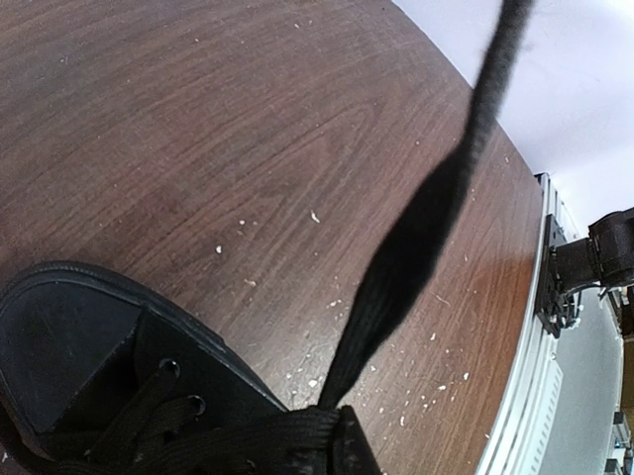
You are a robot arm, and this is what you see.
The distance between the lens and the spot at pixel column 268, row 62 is 23.3 cm.
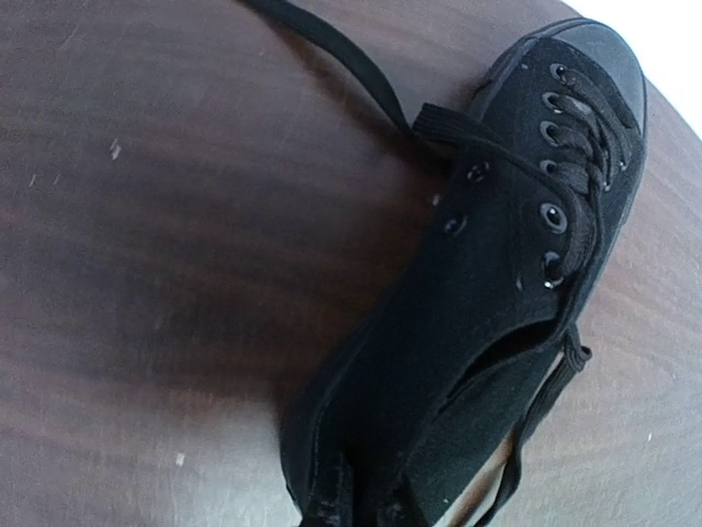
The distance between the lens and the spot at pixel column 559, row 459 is 16.9 cm.
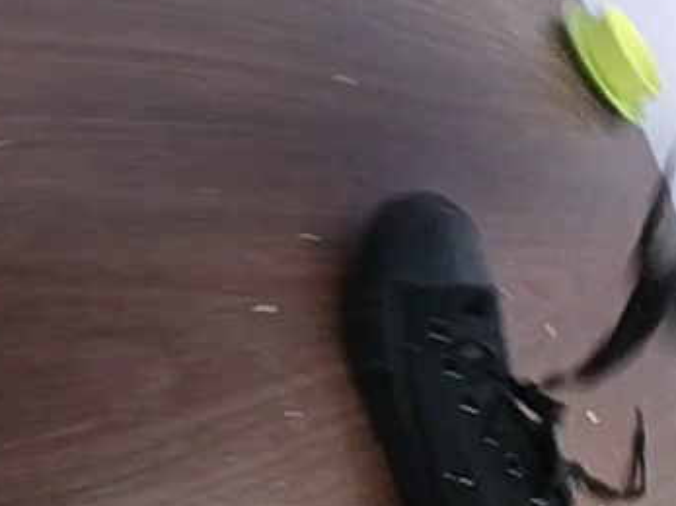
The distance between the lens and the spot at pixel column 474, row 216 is 40.1 cm.
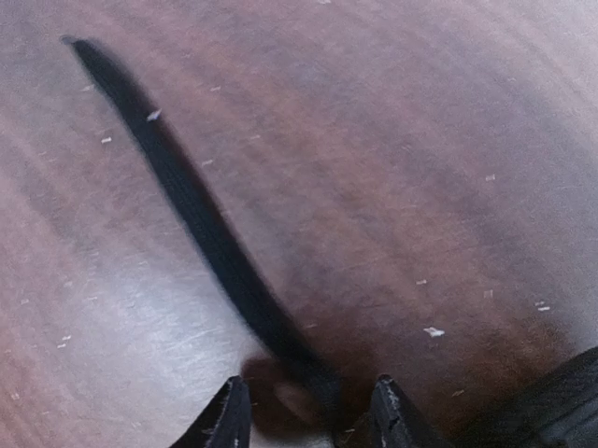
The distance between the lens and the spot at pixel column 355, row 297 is 9.6 cm.
